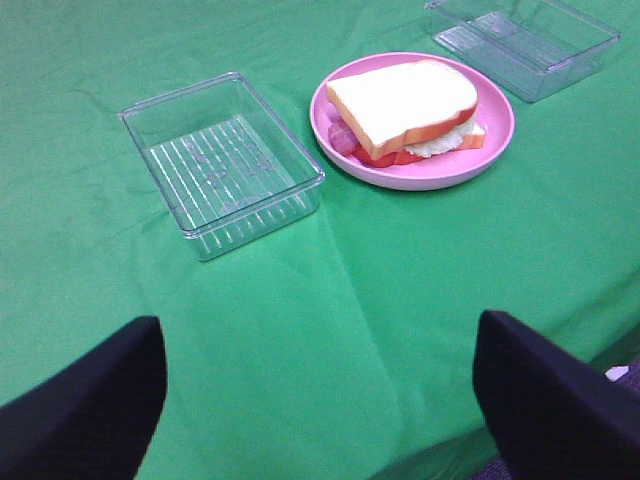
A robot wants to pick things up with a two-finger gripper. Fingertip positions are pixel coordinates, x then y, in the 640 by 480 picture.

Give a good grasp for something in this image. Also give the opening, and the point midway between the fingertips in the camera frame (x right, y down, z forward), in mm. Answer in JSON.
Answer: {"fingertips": [[264, 162], [307, 143]], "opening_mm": 52, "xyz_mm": [-32, -67, 501]}

